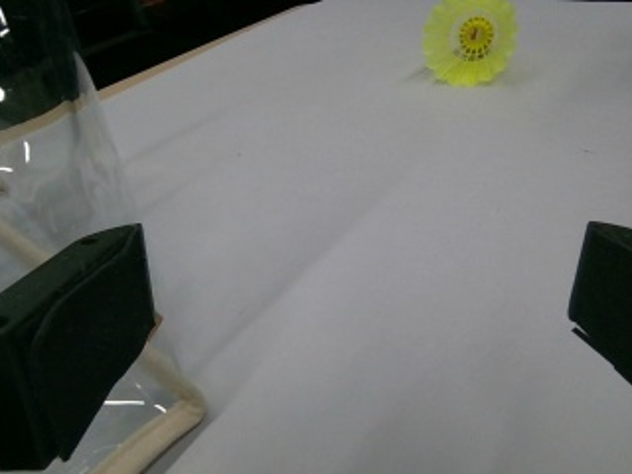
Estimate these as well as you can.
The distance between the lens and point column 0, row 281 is 220 mm.
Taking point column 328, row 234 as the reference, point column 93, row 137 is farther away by 124 mm.
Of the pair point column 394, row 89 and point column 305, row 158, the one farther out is point column 394, row 89.
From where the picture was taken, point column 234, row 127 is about 316 mm away.
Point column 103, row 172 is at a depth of 291 mm.
